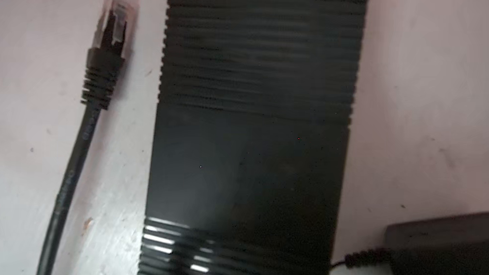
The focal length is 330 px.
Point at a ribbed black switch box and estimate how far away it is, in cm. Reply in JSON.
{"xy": [255, 169], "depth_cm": 11.2}
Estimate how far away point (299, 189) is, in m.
0.108
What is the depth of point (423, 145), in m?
0.123
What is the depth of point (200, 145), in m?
0.116
